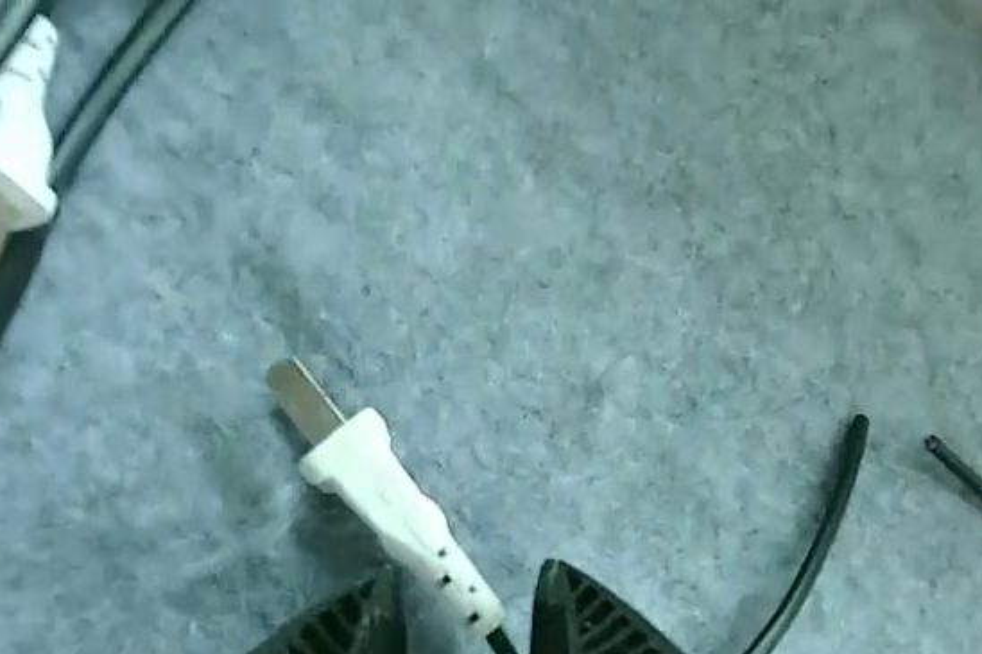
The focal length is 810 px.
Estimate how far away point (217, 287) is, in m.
0.146
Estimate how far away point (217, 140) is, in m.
0.153
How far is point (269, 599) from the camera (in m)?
0.135
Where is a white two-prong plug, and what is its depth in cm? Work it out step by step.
Pixel: (353, 464)
Edges: (269, 378), (483, 577)
Apparent size = sqrt((483 - 269)**2 + (577 - 378)**2) = 292 px
Actual size ~ 5.0 cm
Depth = focal length * actual size / apparent size = 810 * 5.0 / 292 = 13.9 cm
